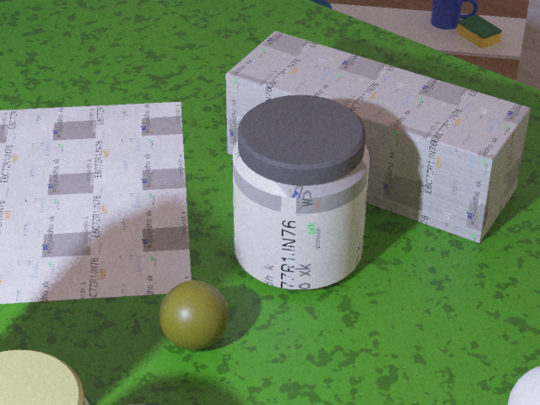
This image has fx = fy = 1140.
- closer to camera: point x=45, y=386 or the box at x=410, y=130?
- Point x=45, y=386
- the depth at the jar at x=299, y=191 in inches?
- 25.6 in
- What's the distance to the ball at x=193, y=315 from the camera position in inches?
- 25.1 in
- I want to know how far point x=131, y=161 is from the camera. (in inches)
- 31.7 in
